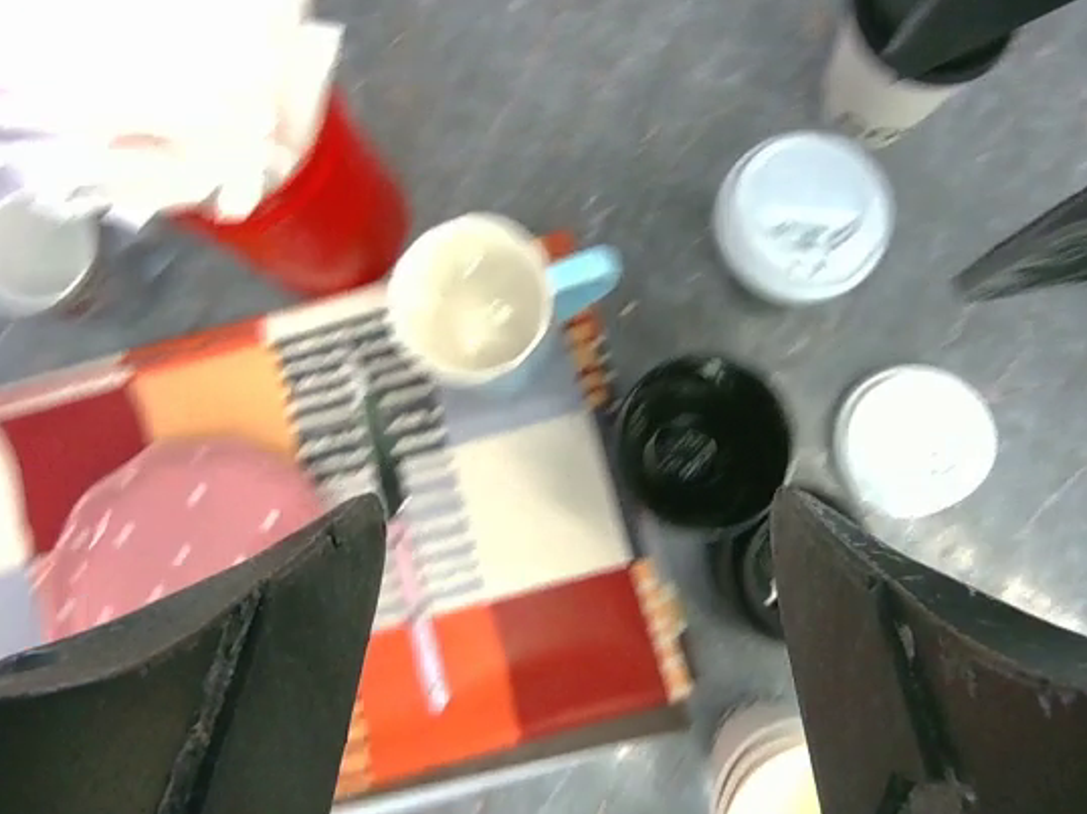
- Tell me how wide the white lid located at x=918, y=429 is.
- 9.4 centimetres
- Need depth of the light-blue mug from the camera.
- 48.8 centimetres
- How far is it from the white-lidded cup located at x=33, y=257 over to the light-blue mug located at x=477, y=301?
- 24.9 centimetres
